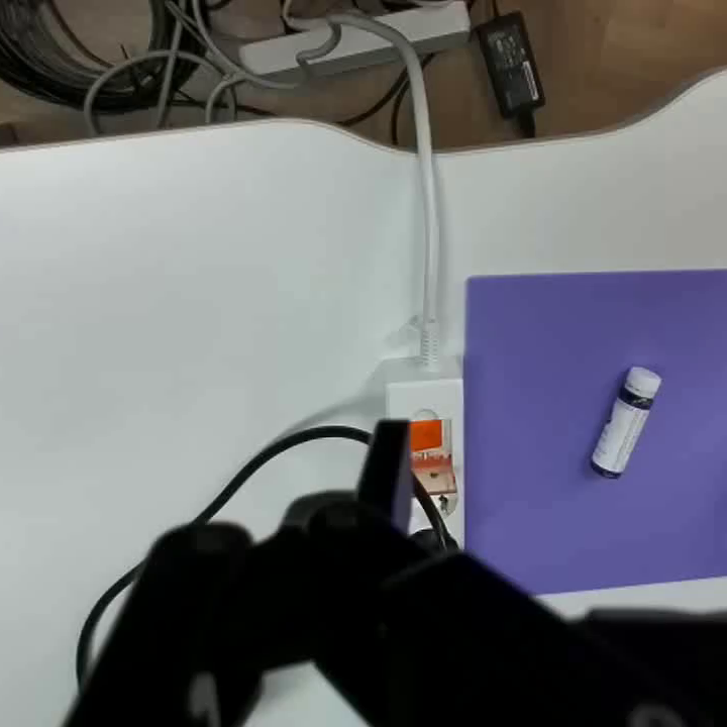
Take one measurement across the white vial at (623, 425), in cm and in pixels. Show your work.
Real span ~ 8.3 cm
Opposite edges: (603, 475), (647, 369)
Apparent span = sqrt((647 - 603)**2 + (475 - 369)**2) = 115 px
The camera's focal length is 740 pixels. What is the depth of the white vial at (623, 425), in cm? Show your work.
Distance = focal length * real span / apparent span = 740 * 8.3 / 115 = 53.4 cm
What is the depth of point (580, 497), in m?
0.552
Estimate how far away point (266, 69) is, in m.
1.145
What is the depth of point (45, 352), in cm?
44.1
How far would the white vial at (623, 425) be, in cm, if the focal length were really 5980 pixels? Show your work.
Distance = focal length * real span / apparent span = 5980 * 8.3 / 115 = 431.6 cm
